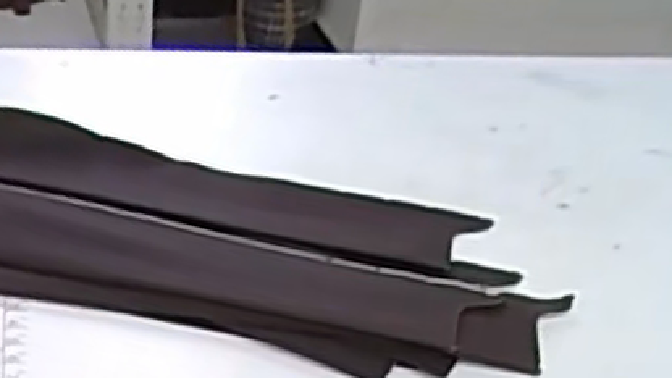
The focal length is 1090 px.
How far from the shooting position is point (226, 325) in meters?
0.405

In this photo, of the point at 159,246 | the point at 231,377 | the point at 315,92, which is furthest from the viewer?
the point at 315,92

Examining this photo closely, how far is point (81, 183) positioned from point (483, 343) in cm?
18.3

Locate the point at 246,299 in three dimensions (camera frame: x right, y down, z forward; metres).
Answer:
(-0.034, 0.042, 0.412)

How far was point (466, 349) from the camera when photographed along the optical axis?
410mm

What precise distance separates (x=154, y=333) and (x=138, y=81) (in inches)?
8.26

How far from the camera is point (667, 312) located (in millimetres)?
455

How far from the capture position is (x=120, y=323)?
1.320 ft

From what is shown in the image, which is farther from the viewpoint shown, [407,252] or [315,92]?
[315,92]

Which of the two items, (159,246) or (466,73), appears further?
(466,73)

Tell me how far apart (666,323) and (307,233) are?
0.147 meters

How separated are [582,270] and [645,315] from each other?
3.4cm

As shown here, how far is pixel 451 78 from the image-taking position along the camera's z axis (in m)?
0.613

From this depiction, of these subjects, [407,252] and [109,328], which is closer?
[109,328]

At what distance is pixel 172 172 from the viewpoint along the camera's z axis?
0.494 metres

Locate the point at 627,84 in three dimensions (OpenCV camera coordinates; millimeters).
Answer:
(161, -58, 627)

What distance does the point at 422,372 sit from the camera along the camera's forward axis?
399 millimetres

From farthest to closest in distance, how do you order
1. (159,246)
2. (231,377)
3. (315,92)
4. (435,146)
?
(315,92)
(435,146)
(159,246)
(231,377)

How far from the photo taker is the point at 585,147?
57.2 cm

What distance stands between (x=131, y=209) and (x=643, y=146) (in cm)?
27.5

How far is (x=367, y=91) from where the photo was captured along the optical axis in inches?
23.97

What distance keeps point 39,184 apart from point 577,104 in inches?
11.85

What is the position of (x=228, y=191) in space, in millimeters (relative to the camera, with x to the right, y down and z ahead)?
(-48, 1, 487)
